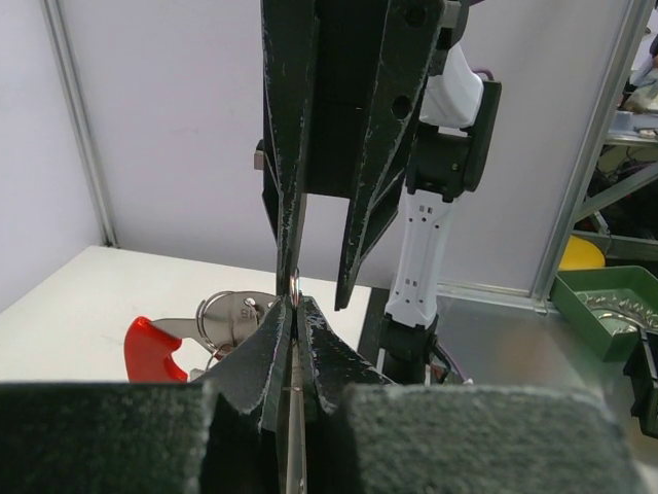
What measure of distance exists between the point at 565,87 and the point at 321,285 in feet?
1.860

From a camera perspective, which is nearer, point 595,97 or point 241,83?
point 595,97

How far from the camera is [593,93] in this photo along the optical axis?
29.01 inches

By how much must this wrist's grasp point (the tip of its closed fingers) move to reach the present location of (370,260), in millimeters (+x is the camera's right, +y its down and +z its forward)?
(100, 11, 840)

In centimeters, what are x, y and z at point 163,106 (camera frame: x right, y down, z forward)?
(-34.6, -29.3, 91.3)

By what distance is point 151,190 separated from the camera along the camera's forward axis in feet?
3.352

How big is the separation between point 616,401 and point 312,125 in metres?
0.758

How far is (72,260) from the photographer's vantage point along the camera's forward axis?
1009 mm

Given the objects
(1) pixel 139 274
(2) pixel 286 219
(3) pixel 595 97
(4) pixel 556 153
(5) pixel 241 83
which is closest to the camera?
(2) pixel 286 219

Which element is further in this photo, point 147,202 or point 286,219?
point 147,202

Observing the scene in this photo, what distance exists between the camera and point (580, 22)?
697mm

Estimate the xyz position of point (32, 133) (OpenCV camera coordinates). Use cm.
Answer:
(-59.4, -22.8, 85.3)

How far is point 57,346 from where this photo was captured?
2.521 feet

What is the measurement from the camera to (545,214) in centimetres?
85.2

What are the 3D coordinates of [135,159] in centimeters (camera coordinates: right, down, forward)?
(-44.2, -20.0, 99.0)

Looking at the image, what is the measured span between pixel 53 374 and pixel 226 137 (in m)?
0.543

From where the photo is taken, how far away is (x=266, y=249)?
102.4 cm

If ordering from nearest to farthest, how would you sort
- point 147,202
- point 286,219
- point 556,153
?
point 286,219 → point 556,153 → point 147,202

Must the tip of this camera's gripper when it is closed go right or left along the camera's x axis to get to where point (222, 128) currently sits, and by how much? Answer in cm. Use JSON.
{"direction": "left", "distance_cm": 20.9}

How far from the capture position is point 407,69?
172 mm

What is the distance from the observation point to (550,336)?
2.771ft

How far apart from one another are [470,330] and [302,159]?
2.483ft

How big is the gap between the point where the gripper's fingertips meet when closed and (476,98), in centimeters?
44.3

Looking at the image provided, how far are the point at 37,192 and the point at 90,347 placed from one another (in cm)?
36.3

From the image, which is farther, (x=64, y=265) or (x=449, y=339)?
(x=64, y=265)

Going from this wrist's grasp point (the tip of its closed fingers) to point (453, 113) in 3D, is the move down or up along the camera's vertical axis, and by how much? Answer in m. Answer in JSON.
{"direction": "up", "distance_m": 0.170}

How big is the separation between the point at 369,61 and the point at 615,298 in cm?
94.8
